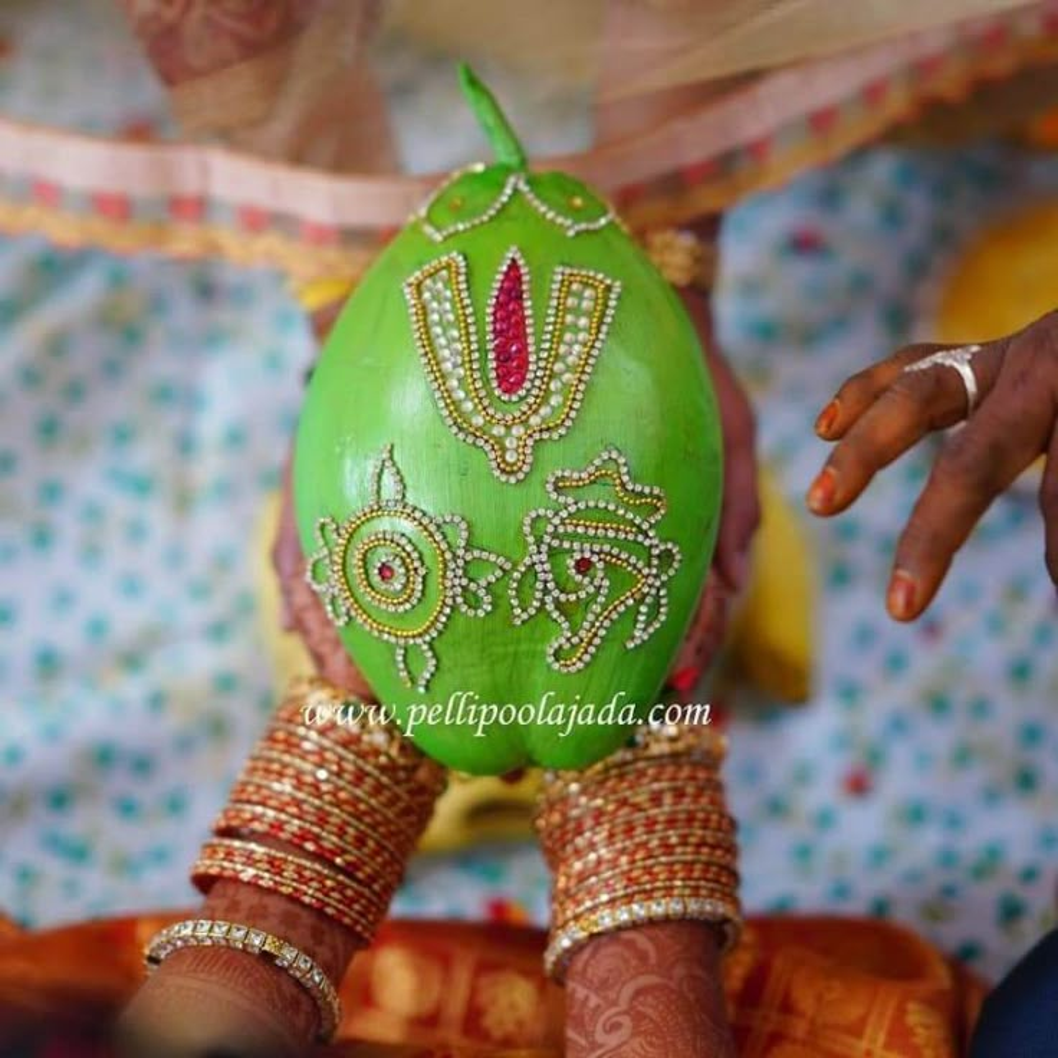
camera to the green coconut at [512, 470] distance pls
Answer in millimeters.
Approximately 778 millimeters.
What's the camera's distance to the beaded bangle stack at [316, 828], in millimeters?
Approximately 823 millimeters.
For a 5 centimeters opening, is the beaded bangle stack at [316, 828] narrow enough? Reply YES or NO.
NO.
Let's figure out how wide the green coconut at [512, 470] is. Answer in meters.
Approximately 0.145 meters.
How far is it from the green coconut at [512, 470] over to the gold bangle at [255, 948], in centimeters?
Approximately 18.6 centimeters.
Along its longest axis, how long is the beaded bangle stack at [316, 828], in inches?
Approximately 3.7 inches.
